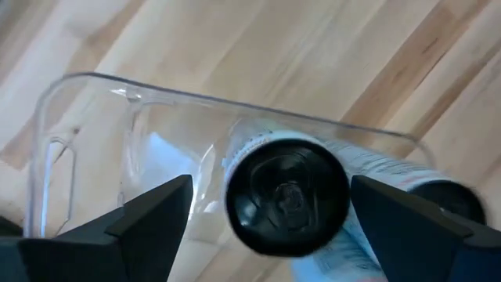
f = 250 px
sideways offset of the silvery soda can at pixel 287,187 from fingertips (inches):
right 0.2
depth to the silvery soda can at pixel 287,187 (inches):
4.4
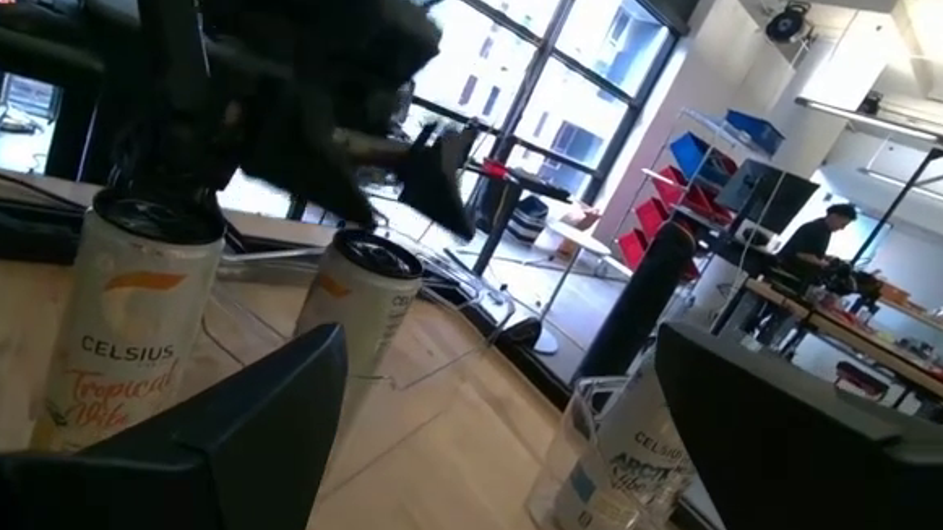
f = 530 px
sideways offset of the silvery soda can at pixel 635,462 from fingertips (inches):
right 4.3
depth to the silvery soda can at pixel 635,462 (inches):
14.0
